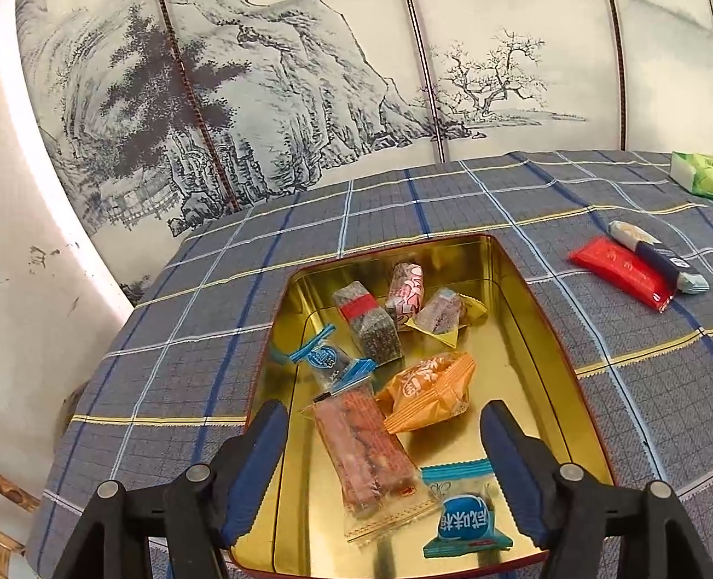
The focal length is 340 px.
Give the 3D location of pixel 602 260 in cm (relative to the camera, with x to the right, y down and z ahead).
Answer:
(22.8, -3.2, 25.3)

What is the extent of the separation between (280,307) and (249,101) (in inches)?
23.18

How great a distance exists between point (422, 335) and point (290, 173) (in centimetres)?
59.9

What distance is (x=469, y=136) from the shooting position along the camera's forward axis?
2.237ft

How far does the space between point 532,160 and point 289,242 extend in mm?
441

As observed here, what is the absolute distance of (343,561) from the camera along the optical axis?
0.14 meters

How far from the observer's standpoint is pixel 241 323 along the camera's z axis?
1.117 feet

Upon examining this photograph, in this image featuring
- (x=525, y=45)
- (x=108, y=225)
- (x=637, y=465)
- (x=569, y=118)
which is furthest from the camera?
(x=108, y=225)

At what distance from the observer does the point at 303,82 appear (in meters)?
0.61

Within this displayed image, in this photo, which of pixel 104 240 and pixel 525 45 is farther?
pixel 104 240

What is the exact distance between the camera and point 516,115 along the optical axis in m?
0.63

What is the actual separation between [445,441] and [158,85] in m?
0.85

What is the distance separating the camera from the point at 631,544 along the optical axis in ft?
0.14

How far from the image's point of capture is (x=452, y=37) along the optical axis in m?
0.55

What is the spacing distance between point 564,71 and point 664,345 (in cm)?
70.1

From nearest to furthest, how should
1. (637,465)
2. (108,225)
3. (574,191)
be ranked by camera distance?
(637,465), (574,191), (108,225)

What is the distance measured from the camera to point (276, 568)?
13.7cm

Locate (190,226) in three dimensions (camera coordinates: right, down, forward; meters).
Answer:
(-0.430, -0.169, 0.785)

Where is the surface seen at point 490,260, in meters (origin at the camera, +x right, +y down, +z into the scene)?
(0.113, -0.026, 0.272)

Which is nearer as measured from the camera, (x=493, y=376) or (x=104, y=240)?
(x=493, y=376)

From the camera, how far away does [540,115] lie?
61.9 cm

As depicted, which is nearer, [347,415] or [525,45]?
[347,415]

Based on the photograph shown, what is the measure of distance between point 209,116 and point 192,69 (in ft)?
0.41
